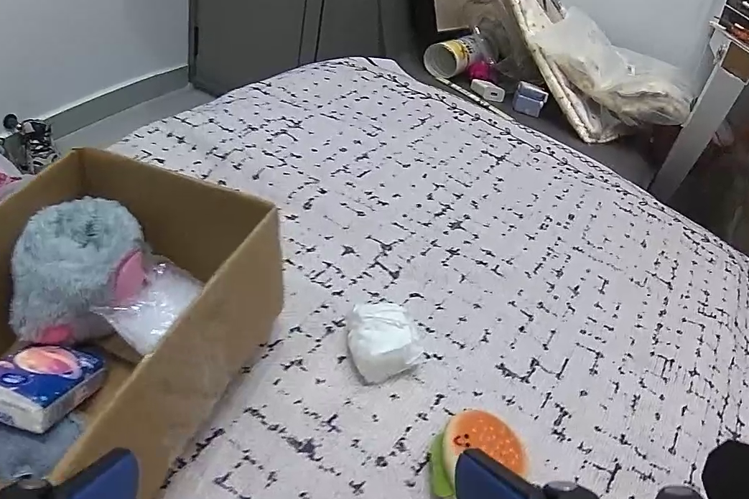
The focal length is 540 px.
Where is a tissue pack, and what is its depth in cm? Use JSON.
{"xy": [36, 388], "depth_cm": 24.8}
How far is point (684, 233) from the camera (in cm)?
46.1
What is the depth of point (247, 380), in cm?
31.8
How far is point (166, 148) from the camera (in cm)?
48.5
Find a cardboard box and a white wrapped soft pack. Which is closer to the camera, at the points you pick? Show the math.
Cardboard box: pixel (227, 309), depth ≈ 25.8 cm
White wrapped soft pack: pixel (381, 341), depth ≈ 31.0 cm
Depths: 25.8 < 31.0
Closer: cardboard box
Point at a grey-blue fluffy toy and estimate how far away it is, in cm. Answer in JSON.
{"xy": [76, 258], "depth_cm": 28.1}
